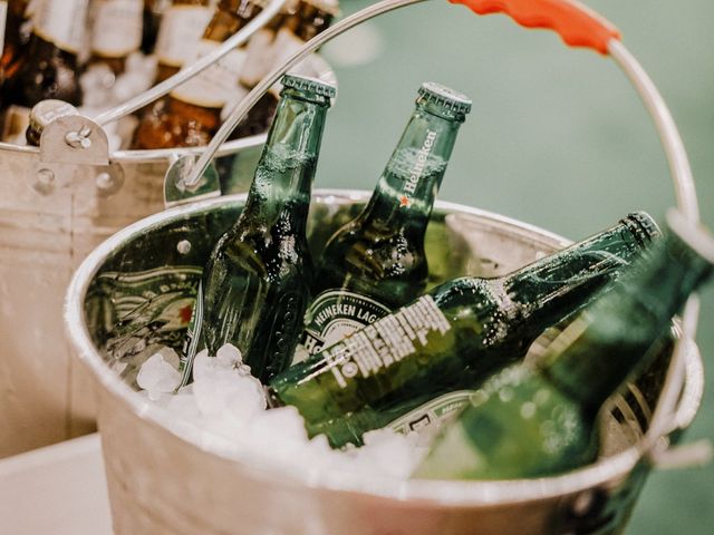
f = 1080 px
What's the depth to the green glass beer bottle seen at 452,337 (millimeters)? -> 559 mm
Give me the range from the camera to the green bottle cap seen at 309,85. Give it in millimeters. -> 595 mm
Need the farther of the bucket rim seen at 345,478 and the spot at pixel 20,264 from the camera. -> the spot at pixel 20,264
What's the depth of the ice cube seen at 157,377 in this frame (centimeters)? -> 58.0 cm
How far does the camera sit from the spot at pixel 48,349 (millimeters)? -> 712 mm
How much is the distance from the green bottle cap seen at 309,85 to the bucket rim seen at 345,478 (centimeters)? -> 25.3 cm
